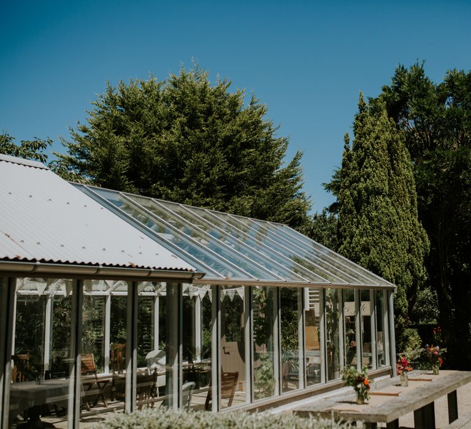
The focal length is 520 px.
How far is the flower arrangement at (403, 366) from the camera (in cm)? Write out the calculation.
Edge pixels: (403, 355), (403, 373)
Physical span: about 32.3 cm
Span in the image = 373 - 355 = 18 px
Depth = focal length * physical span / span in the image = 520 * 32.3 / 18 = 933.1 cm
